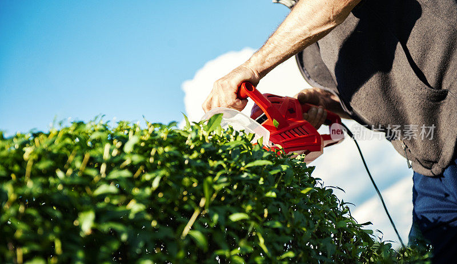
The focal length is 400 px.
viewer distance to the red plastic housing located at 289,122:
0.812 m.
